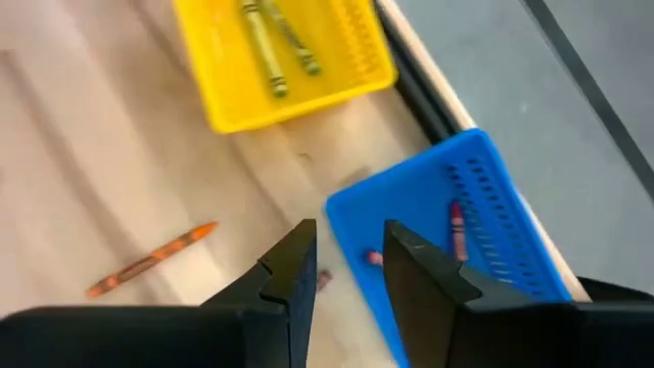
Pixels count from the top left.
### which direction does the small red wax crayon at pixel x=457, y=230 have to move sideways to be centered in the pic?
left

### What horizontal direction, left or right, takes the yellow plastic basket at pixel x=235, y=107 to the blue plastic basket at pixel x=491, y=194 in this picture?
right

### Moving the small red wax crayon at pixel x=457, y=230 toward the yellow plastic basket at pixel x=235, y=107: up or down, as seen in the picture?
up

